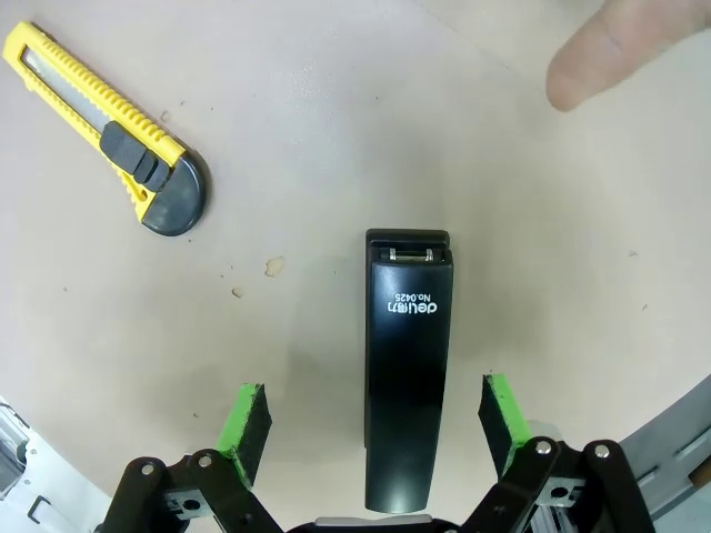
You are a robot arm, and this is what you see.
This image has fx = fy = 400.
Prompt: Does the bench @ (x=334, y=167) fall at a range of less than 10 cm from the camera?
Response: No

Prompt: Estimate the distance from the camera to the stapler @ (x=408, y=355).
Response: About 13.7 cm

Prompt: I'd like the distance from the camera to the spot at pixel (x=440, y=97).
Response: About 13.7 cm

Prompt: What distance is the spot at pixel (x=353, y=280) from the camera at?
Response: About 16.9 cm

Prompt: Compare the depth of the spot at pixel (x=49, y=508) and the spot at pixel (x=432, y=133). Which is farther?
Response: The spot at pixel (x=49, y=508)

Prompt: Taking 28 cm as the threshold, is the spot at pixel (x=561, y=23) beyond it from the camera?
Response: No

